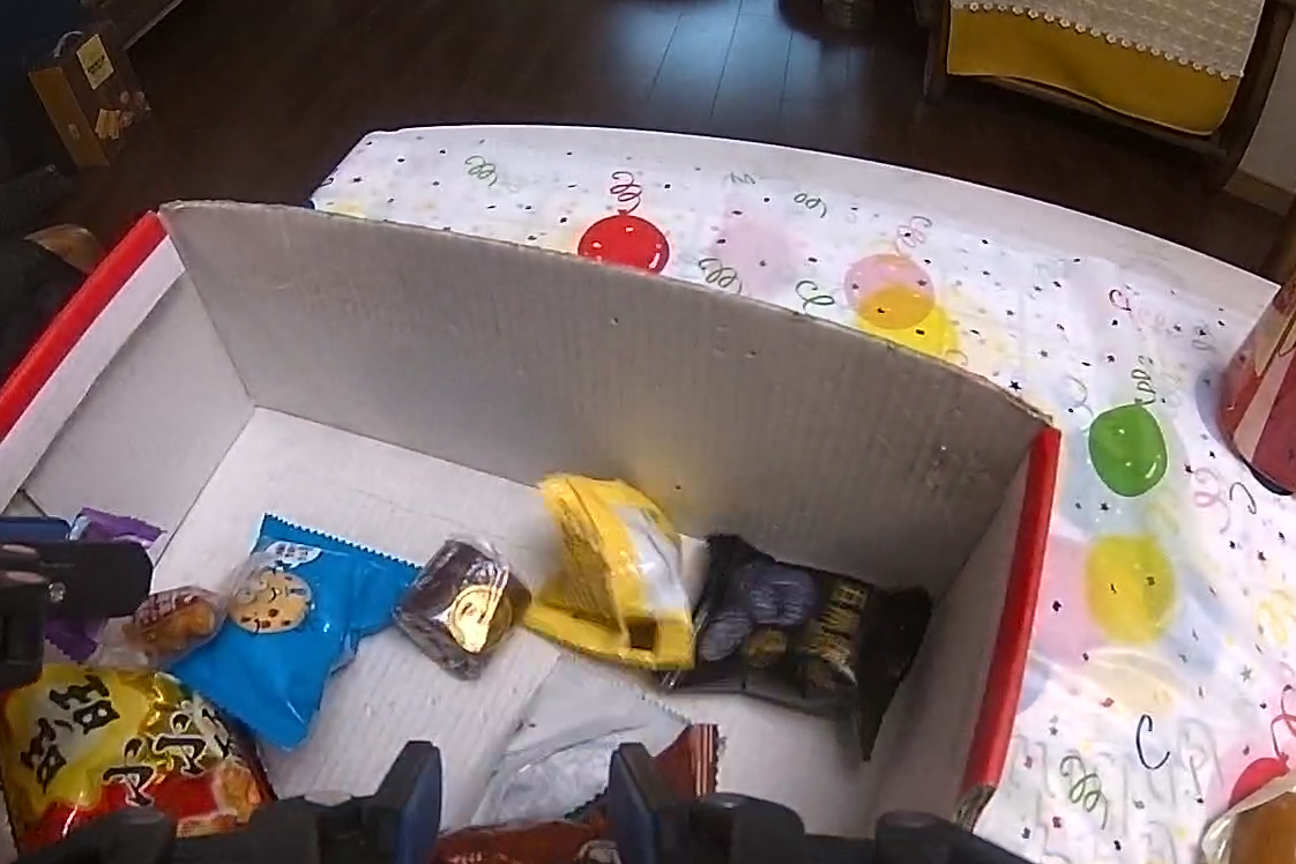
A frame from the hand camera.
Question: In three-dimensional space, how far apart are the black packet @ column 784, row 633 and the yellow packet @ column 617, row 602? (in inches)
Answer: Approximately 2.0 in.

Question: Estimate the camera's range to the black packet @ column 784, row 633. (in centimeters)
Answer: Approximately 24.4 cm.

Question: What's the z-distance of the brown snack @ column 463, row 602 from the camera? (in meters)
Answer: Roughly 0.264 m from the viewpoint.

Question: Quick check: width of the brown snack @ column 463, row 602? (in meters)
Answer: 0.033 m, roughly.

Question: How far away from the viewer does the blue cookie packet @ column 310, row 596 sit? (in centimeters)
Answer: Estimated at 25.3 cm.

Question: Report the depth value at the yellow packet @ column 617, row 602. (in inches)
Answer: I'd say 9.8 in.

